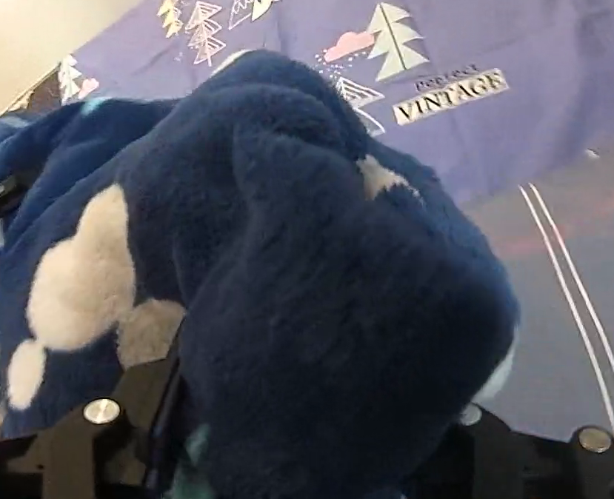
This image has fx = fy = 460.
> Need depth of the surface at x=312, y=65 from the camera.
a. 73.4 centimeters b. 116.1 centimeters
a
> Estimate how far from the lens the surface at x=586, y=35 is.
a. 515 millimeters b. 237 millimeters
a
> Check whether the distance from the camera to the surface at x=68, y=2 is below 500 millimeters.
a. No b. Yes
a
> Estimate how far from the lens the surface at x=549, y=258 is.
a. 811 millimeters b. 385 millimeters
b
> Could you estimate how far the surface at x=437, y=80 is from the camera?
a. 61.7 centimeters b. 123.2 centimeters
a
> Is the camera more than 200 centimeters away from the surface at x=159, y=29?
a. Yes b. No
b
